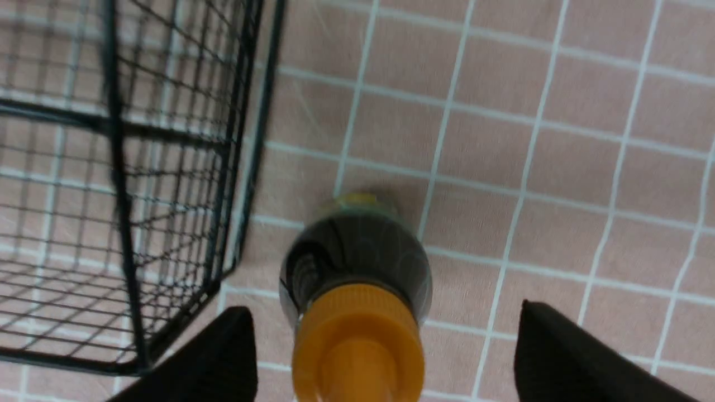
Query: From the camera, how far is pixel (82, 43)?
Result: 25.5 cm.
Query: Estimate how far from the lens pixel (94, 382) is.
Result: 27.6 cm.
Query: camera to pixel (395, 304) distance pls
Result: 12.4 cm.
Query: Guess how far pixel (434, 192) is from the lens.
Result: 27.2 cm.
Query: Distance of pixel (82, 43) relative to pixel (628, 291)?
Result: 31.7 cm.
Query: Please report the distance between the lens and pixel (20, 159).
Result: 26.0 cm.
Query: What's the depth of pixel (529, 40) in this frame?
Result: 26.7 cm.
